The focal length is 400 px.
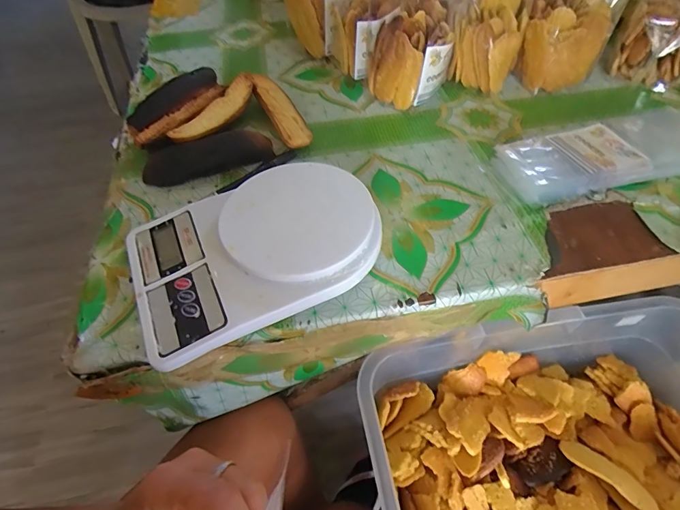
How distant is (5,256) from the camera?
122.3 cm

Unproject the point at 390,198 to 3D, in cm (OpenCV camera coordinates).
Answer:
(5.3, -5.9, 41.6)

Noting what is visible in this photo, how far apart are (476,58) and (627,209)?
10.29 inches

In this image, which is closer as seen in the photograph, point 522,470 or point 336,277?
point 336,277

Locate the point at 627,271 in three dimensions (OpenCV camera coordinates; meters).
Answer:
(0.261, 0.015, 0.359)

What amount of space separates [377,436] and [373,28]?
18.36 inches

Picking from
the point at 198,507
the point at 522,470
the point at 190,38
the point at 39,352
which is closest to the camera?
the point at 198,507

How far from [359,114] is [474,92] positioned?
170mm

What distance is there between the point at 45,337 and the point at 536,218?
1.206m

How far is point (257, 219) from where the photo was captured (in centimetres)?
35.8

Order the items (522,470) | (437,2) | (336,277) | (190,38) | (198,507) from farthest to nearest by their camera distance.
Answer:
(190,38), (437,2), (522,470), (336,277), (198,507)

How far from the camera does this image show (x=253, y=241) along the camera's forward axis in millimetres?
343

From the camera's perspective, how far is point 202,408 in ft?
1.293

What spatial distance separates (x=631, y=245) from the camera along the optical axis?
1.179ft

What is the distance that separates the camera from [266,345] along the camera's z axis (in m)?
0.330

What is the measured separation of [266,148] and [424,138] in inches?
7.59

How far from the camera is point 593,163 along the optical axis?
0.403 meters

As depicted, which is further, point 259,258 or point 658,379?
point 658,379

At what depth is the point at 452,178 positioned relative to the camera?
0.433 meters

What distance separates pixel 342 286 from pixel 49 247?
1292 millimetres

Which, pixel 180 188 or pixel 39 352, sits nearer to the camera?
pixel 180 188

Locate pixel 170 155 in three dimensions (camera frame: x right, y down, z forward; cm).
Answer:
(-18.9, -11.1, 44.2)

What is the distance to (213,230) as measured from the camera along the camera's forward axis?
1.185ft
